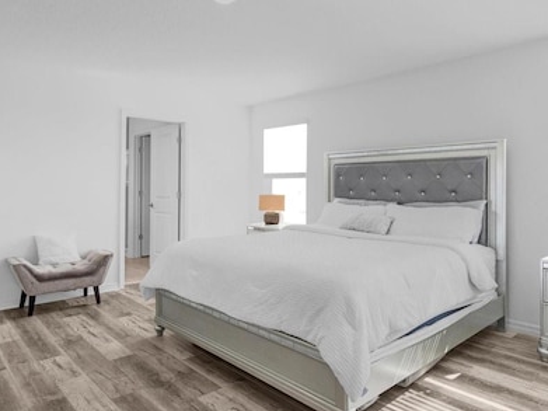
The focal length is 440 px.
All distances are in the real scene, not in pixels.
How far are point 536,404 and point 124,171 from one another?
427 cm

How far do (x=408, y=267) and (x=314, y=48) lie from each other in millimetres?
2060

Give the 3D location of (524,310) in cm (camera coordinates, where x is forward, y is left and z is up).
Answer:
(349, -203, -85)

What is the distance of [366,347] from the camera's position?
81.1 inches

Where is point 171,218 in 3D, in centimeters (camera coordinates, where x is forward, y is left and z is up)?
(576, 132, -16)

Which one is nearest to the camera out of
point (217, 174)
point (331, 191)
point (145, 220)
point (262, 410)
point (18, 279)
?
point (262, 410)

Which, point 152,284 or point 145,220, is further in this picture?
point 145,220

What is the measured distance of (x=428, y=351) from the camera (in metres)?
2.63

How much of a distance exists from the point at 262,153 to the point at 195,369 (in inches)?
142

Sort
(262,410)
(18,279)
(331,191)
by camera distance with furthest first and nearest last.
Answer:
(331,191) > (18,279) > (262,410)

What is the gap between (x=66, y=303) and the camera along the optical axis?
4.48 metres

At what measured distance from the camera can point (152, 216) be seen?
20.5 ft

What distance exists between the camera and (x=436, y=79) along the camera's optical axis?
402 centimetres

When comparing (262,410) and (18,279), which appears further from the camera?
(18,279)

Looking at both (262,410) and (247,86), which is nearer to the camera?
(262,410)

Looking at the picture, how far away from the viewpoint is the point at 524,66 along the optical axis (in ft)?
11.2

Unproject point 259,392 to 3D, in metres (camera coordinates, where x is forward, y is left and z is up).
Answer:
(2.59, 0.08, -1.08)

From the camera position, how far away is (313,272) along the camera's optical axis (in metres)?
2.35

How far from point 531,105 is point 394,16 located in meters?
1.41

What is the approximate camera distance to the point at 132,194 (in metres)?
7.19

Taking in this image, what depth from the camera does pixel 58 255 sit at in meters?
4.38

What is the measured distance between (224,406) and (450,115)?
121 inches

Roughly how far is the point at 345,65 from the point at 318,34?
87cm
